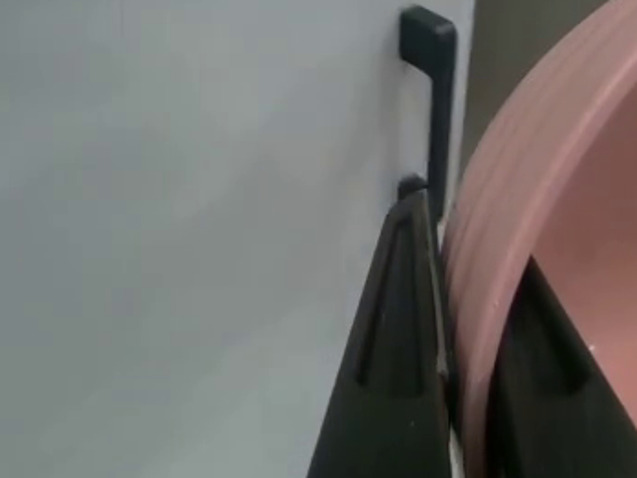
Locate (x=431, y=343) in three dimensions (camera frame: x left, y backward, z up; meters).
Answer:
(-0.015, -0.079, -0.014)

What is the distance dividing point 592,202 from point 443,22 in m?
0.122

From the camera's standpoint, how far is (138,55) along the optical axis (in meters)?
0.178

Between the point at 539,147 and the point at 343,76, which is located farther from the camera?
the point at 343,76

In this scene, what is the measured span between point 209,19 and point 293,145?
61mm

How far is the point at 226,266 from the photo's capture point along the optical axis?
247 mm

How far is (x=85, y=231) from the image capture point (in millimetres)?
200

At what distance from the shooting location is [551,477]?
6.2 cm

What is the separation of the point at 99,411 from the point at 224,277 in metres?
0.071

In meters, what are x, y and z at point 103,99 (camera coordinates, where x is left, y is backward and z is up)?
(0.060, -0.179, 0.039)

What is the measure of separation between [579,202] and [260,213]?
0.140 m

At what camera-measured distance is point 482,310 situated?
0.076m

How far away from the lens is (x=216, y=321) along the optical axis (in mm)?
262

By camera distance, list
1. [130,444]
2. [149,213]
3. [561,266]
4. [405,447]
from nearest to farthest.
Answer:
[405,447] → [561,266] → [149,213] → [130,444]

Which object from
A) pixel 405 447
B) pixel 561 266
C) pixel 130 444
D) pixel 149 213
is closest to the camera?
pixel 405 447

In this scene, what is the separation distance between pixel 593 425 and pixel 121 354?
0.204 m

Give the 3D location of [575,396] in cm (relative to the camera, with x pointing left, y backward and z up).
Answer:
(-3.2, -7.0, -1.9)

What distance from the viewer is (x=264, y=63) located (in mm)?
204

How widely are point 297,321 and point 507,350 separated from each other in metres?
0.222

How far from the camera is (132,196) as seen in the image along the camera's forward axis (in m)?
0.203

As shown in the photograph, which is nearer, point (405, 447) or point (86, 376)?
point (405, 447)

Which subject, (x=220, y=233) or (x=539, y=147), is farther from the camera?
(x=220, y=233)

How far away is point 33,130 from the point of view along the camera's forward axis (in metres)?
0.173
